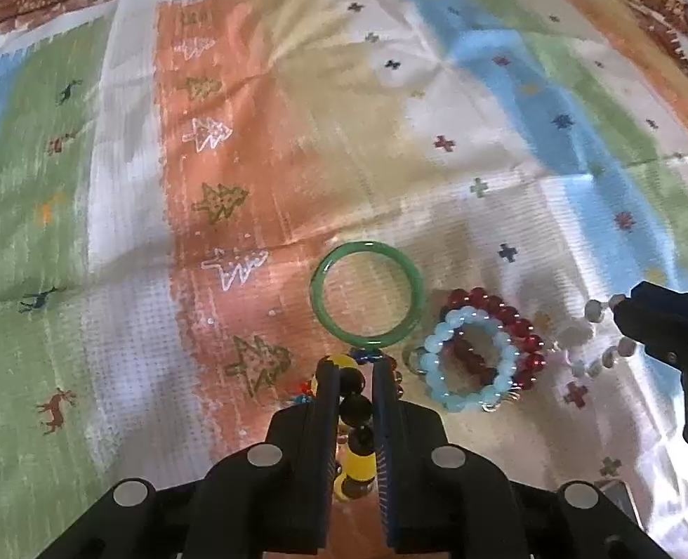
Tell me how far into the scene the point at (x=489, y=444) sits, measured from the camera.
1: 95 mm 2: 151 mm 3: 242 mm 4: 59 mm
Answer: 3
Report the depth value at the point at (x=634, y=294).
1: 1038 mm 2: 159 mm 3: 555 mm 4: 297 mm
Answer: 2
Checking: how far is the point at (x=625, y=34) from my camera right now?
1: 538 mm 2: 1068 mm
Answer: 1
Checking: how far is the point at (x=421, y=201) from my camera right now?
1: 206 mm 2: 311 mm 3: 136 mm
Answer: 2
